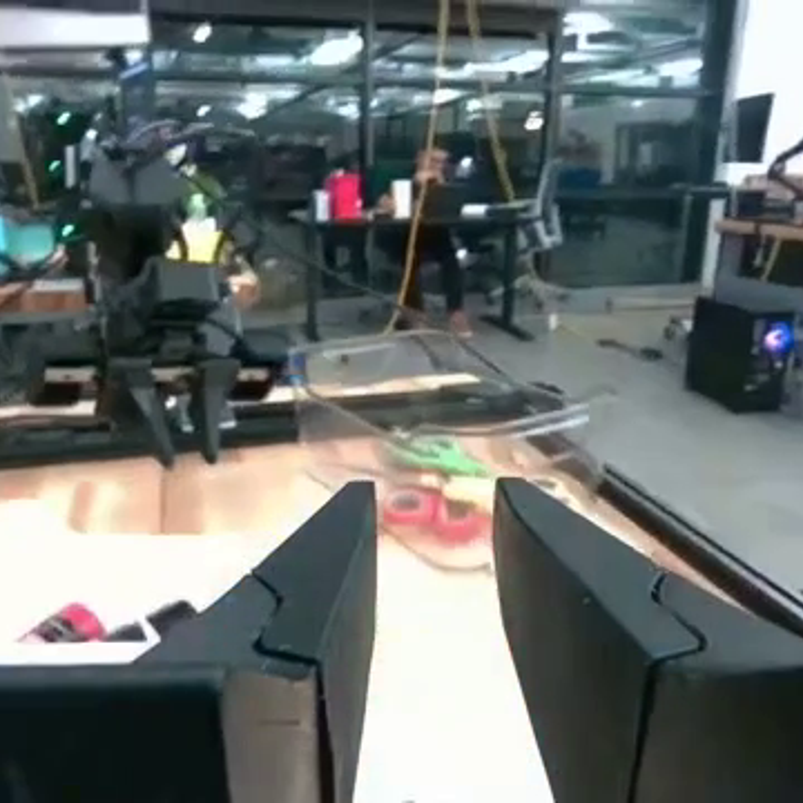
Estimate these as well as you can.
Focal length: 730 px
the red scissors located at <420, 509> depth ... 53.8 centimeters
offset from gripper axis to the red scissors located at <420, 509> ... 1.9 centimeters to the right, then 21.2 centimeters down
